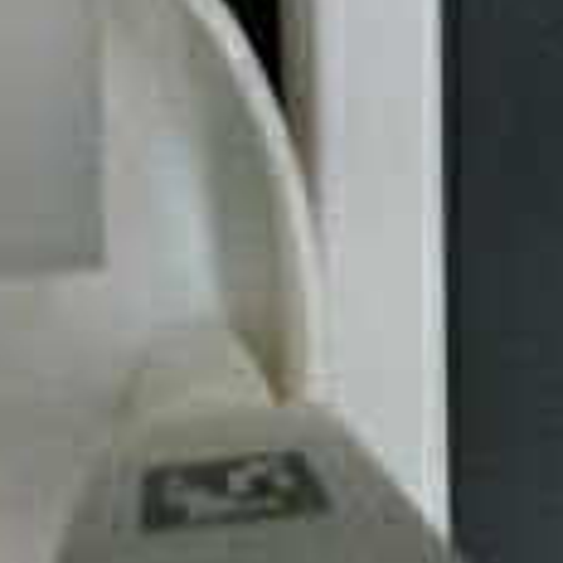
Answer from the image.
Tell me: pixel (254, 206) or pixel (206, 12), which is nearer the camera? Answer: Pixel (206, 12)
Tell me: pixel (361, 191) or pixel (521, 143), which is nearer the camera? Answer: Pixel (361, 191)
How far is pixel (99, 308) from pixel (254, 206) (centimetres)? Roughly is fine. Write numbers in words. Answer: Three centimetres
